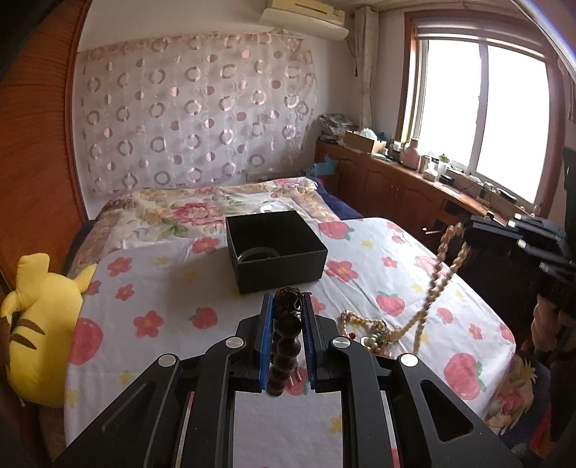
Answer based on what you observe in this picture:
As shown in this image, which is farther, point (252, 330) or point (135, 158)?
point (135, 158)

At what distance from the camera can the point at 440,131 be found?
4.577 feet

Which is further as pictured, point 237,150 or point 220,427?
point 237,150

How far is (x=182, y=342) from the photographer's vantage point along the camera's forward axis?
0.729ft

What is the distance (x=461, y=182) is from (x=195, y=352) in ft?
5.972

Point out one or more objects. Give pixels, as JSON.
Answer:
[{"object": "brown bead bracelet", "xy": [284, 346]}, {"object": "pearl necklace", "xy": [437, 277]}, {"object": "black box", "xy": [275, 248]}]

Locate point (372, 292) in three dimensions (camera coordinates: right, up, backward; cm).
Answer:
(13.2, -7.4, -32.1)

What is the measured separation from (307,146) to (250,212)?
143.7 cm

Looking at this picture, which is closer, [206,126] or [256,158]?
[206,126]

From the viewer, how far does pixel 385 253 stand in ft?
1.356

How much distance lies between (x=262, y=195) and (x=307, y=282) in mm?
1064

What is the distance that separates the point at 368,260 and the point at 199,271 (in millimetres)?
295

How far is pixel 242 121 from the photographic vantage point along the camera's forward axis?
5.898 ft

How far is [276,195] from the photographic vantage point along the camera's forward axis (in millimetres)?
1330

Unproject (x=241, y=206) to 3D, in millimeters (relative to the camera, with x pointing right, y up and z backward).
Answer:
(-248, 203, -1156)

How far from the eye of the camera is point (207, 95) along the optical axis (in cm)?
152.1

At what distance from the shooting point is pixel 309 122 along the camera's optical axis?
6.704ft

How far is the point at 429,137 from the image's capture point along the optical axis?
59.85 inches
